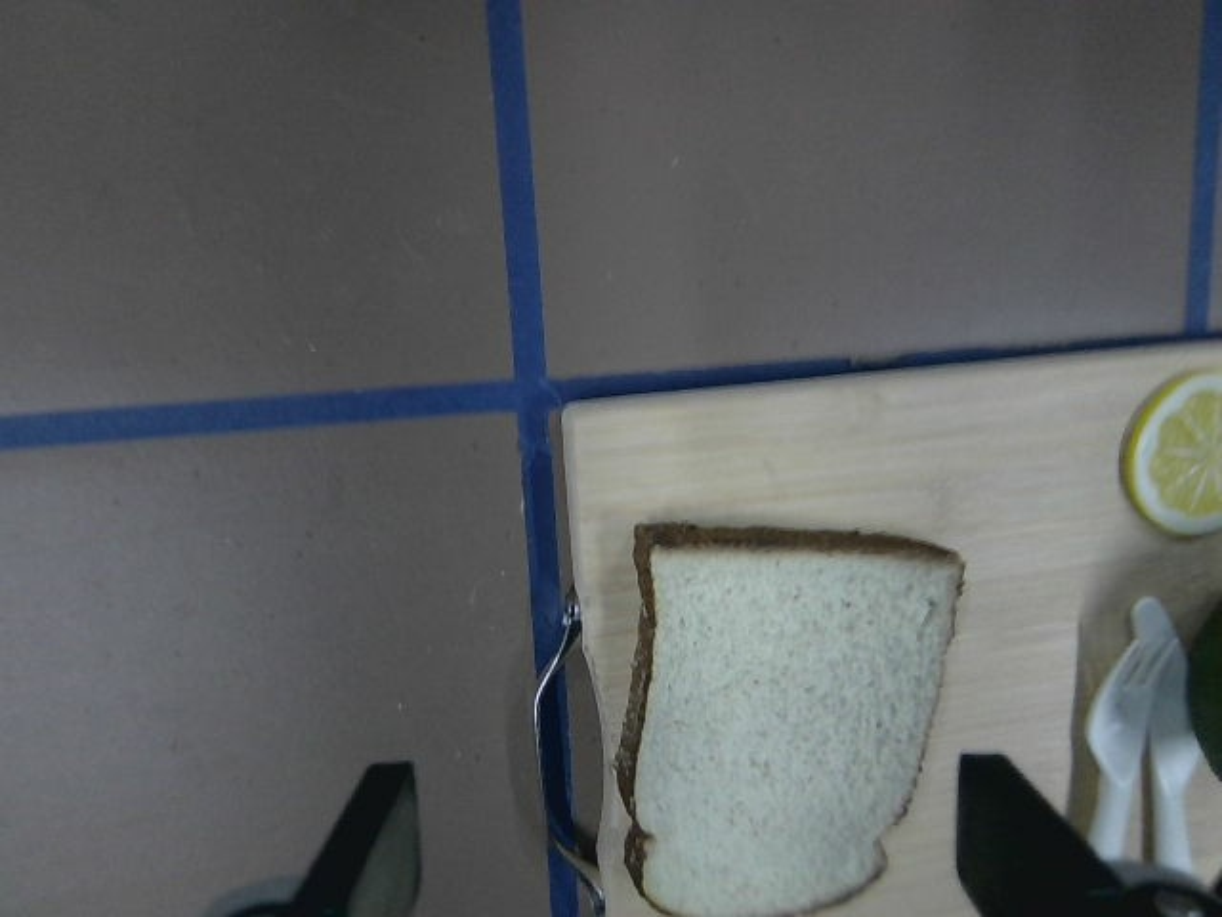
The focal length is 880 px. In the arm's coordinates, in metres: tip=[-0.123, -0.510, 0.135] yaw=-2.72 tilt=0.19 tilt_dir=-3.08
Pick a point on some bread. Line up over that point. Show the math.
Bread: pixel (787, 667)
Where the gripper would land: (588, 587)
Gap right in the picture ≈ 0.062 m
Gap up in the picture ≈ -0.028 m
Picture right, in the arm's axes = (cos(yaw), sin(yaw)) = (cos(-2.72), sin(-2.72)) = (-0.912, -0.409)
Picture up, in the arm's axes = (-sin(yaw), cos(yaw)) = (0.409, -0.912)
Move = gap right × picture right + gap up × picture up = 0.062 × (-0.912, -0.409) + (-0.028) × (0.409, -0.912) = (-0.068, 0.000) m
New position = tip + move = (-0.123, -0.510) + (-0.068, 0.000) = (-0.191, -0.510) m
Distance to move = √((-0.068)² + 0.000²) = 0.068 m
Lined up already (within 0.02 m)? 0.068 ≥ 0.02, so no
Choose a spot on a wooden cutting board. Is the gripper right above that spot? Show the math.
Wooden cutting board: pixel (986, 459)
Where the gripper would land: (588, 587)
Gap right in the picture ≈ 0.133 m
Gap up in the picture ≈ 0.036 m
Picture right, in the arm's axes = (cos(yaw), sin(yaw)) = (cos(-2.72), sin(-2.72)) = (-0.912, -0.409)
Picture up, in the arm's axes = (-sin(yaw), cos(yaw)) = (0.409, -0.912)
Move = gap right × picture right + gap up × picture up = 0.133 × (-0.912, -0.409) + 0.036 × (0.409, -0.912) = (-0.107, -0.087) m
New position = tip + move = (-0.123, -0.510) + (-0.107, -0.087) = (-0.230, -0.597) m
Distance to move = √((-0.107)² + (-0.087)²) = 0.138 m
Lined up (within 0.02 m)? 0.138 ≥ 0.02, so no
